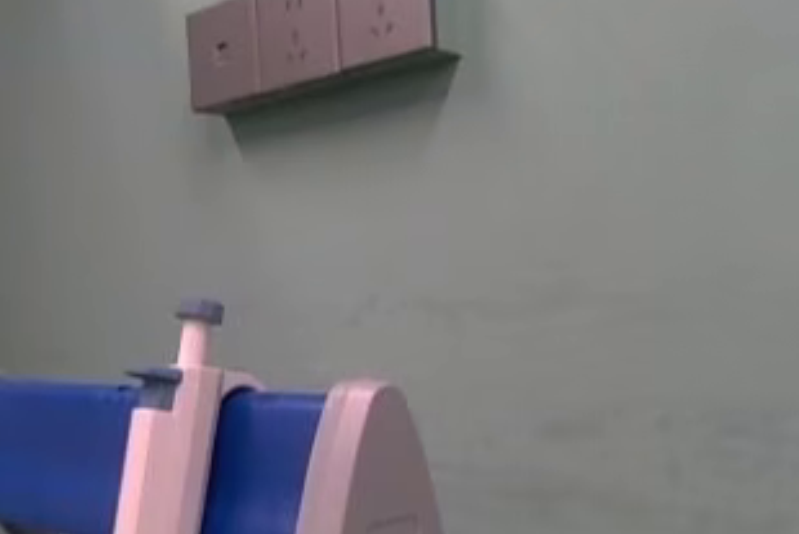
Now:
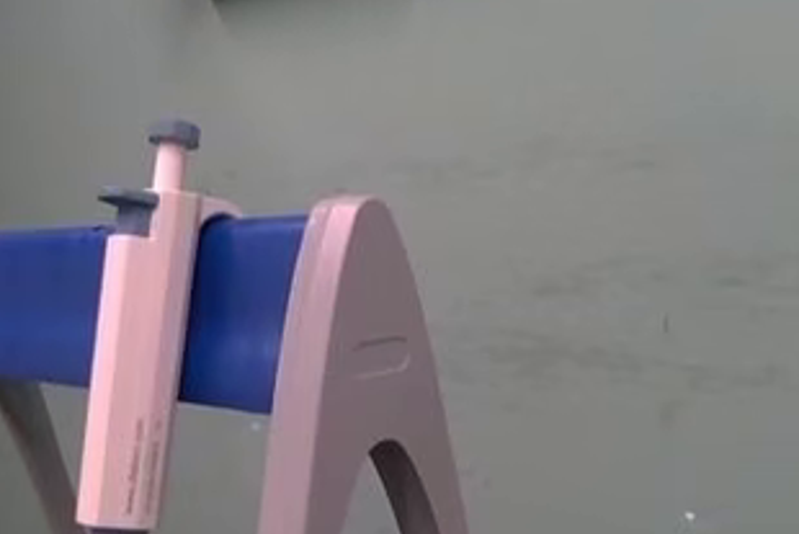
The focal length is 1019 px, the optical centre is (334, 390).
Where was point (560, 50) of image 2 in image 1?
[568, 203]
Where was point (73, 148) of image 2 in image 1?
[96, 274]
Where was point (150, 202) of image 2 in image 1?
[175, 378]
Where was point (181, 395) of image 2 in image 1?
out of view
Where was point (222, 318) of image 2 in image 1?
[241, 489]
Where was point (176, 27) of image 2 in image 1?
[200, 165]
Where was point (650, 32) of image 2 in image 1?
[654, 190]
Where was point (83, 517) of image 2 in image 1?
out of view
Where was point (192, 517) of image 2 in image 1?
out of view
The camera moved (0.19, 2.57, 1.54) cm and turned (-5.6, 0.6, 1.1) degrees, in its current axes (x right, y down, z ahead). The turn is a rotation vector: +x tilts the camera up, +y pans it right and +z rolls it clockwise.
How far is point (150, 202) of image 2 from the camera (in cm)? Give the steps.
Same point in image 1: (175, 378)
Lens distortion: small
Corrected for the turn = (175, 378) rotated by (5.6, -0.6, -1.1) degrees = (162, 281)
Disparity in y = 281 - 202 = 79 px
Pixels from centre = 281 - 390 = -109 px
Depth = (focal length * move down - pixels from centre * move ahead) / disparity = (1019 * 2.57 - (-109) * 1.54) / 79 = (2618.83 - (-167.86)) / 79 = 2786.69 / 79 = 35.3 cm
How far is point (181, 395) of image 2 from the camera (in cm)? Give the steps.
Same point in image 1: out of view, so can't triangulate
Depth by eye ≈ 36.9 cm
